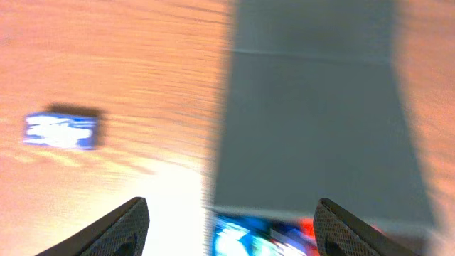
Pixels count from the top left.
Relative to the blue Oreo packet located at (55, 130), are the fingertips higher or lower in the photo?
The fingertips are lower in the photo.
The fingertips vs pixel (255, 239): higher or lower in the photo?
The fingertips are higher in the photo.
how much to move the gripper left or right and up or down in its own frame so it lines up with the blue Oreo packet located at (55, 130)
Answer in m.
Go 0.204m left and 0.048m down.
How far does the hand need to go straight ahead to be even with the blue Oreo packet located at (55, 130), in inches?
Estimated 6.7in.
